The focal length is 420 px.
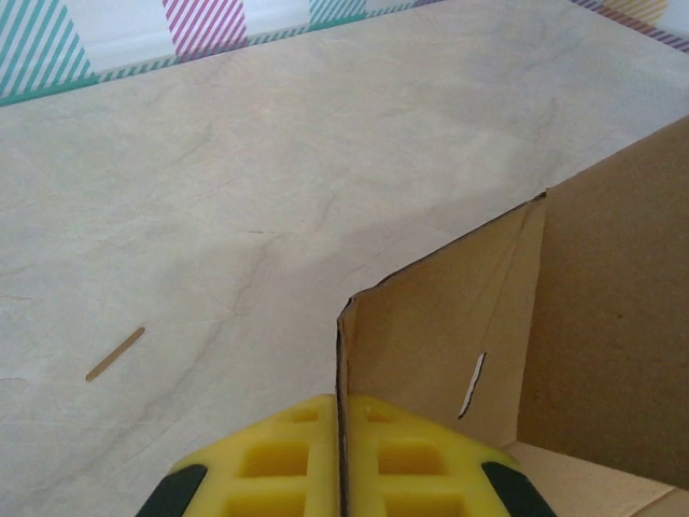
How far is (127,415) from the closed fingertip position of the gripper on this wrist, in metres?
0.176

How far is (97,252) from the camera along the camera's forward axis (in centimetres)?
28.5

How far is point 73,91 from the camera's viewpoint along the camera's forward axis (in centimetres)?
40.2

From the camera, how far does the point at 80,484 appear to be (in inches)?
7.87

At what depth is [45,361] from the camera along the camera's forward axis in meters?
0.236

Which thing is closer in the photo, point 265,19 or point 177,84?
point 177,84

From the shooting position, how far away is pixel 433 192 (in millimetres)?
340

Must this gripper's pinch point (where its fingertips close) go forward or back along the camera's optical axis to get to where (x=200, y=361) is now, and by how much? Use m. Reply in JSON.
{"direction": "forward", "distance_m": 0.149}

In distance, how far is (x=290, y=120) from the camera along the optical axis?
39.1cm

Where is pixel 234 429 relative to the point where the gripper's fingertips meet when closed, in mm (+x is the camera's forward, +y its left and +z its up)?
(127, 55, -53)

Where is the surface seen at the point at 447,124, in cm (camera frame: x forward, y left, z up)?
(40.0, -10.3, 12.8)

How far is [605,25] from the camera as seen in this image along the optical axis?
0.565 metres

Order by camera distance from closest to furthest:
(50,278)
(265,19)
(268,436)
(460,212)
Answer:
1. (268,436)
2. (50,278)
3. (460,212)
4. (265,19)

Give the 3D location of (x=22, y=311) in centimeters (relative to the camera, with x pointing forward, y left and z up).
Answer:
(25.5, 19.3, -3.2)

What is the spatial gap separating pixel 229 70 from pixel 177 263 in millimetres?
255

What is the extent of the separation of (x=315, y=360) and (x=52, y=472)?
140 millimetres

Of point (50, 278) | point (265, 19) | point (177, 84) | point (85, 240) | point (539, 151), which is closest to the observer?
point (50, 278)

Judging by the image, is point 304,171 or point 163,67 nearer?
point 304,171

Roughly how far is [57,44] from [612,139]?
540mm

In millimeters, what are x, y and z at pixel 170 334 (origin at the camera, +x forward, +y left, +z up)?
(251, 100, -44)

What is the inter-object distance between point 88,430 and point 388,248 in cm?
20.8

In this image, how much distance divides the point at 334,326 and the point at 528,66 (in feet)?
1.340

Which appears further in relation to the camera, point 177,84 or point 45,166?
point 177,84

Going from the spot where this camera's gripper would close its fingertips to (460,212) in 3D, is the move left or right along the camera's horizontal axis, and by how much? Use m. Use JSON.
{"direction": "right", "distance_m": 0.093}

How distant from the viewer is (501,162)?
1.209 feet

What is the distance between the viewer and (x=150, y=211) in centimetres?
31.1

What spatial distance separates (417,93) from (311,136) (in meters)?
0.133
